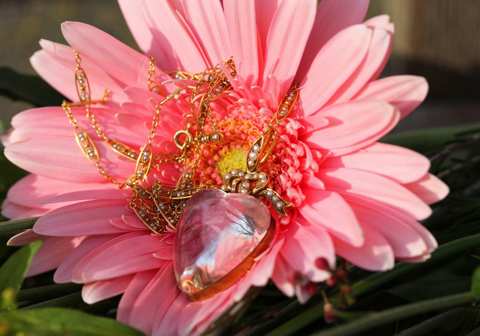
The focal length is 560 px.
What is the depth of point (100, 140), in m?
0.15
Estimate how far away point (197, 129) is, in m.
0.14
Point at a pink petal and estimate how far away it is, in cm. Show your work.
Location: (65, 159)
Opposite edges: (4, 150), (133, 168)
Size in pixels = √((133 - 4)² + (168 - 150)²) = 130 px
Actual size ≈ 3.3 cm
Depth = focal length · actual size / size in pixels = 560 · 3.3 / 130 = 14.2 cm
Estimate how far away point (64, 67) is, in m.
0.15
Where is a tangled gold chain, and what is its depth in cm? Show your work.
Location: (188, 146)
Opposite edges: (75, 138), (271, 149)
Size in pixels = √((271 - 75)² + (149 - 138)²) = 196 px
Actual size ≈ 4.8 cm
Depth = focal length · actual size / size in pixels = 560 · 4.8 / 196 = 13.7 cm
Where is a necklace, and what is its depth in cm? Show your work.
Location: (190, 196)
Opposite edges: (73, 50), (246, 271)
Size in pixels = √((246 - 73)² + (271 - 50)²) = 281 px
Actual size ≈ 6.4 cm
Depth = focal length · actual size / size in pixels = 560 · 6.4 / 281 = 12.8 cm
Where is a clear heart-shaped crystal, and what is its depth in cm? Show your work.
Location: (216, 237)
Opposite edges: (178, 283), (252, 195)
Size in pixels = √((252 - 178)² + (283 - 195)²) = 115 px
Actual size ≈ 2.4 cm
Depth = focal length · actual size / size in pixels = 560 · 2.4 / 115 = 11.7 cm
